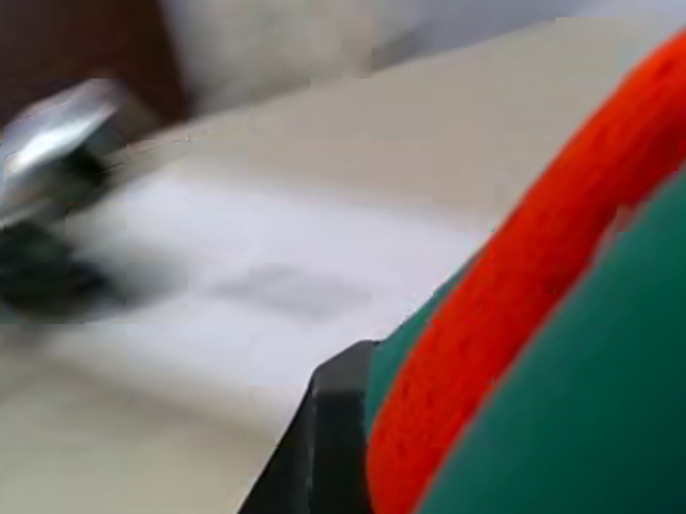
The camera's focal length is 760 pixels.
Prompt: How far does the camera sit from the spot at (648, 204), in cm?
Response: About 6.6 cm

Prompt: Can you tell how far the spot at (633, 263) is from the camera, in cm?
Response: About 6.3 cm

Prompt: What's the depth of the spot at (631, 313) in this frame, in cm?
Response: About 6.0 cm

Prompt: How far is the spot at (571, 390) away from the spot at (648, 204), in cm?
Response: About 1.8 cm

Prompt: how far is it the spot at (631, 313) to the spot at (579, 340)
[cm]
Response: About 0.5 cm

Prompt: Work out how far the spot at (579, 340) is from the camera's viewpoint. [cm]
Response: About 6.3 cm

